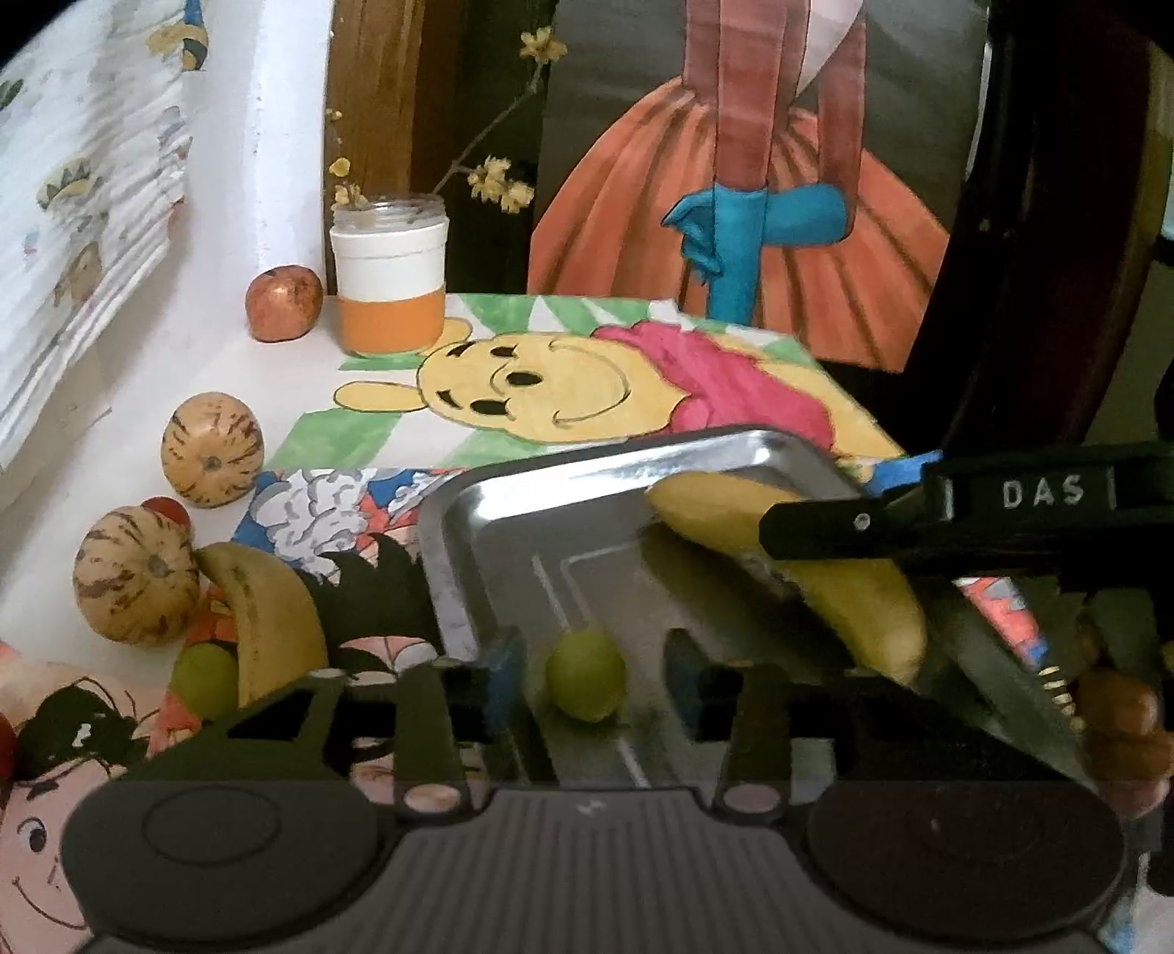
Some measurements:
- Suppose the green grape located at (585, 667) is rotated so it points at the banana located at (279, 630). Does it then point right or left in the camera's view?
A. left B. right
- A
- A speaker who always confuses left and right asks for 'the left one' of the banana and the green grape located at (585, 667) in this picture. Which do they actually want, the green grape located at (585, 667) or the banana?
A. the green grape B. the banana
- A
